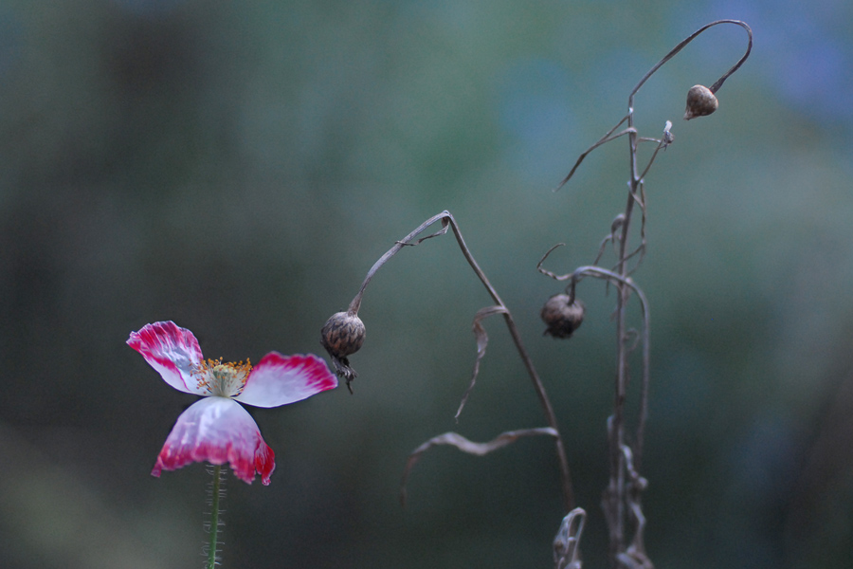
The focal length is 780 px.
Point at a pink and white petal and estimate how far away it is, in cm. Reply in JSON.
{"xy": [217, 440], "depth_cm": 23.6}
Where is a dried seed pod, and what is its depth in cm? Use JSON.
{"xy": [342, 342], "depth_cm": 26.8}
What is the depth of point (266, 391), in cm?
25.7
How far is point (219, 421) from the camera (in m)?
0.243
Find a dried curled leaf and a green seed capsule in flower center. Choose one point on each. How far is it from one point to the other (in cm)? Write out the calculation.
Dried curled leaf: at (468, 448), depth ≈ 29.7 cm
Green seed capsule in flower center: at (222, 376), depth ≈ 27.3 cm
Gap in the image plane ≈ 9.2 cm
Depth gap = 29.7 - 27.3 = 2.4 cm
Total distance = √(gap in the image plane² + depth gap²) = √(9.2² + 2.4²) = 9.5 cm
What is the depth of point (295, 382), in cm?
25.4
